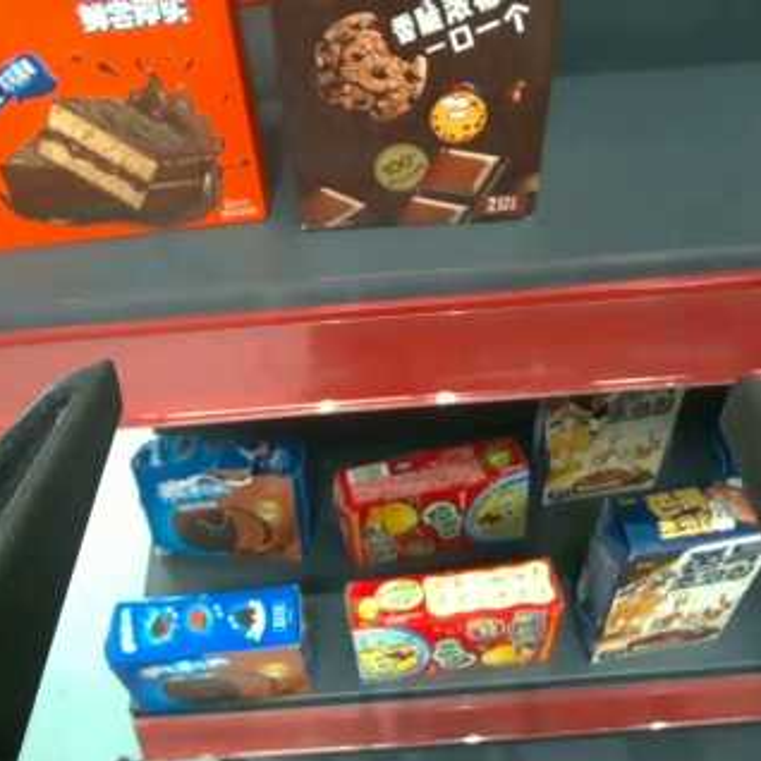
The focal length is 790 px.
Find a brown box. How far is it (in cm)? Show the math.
Pixel: (415, 75)
Endpoints: (285, 114), (546, 114)
Size in pixels = 546 − 285 = 261 px
Physical size ≈ 5.9 cm
Distance from the camera = focal length × physical size ÷ size in pixels = 790 × 5.9 ÷ 261 = 17.9 cm
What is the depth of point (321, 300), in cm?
19.0
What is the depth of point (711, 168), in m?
0.213
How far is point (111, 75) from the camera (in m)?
0.172
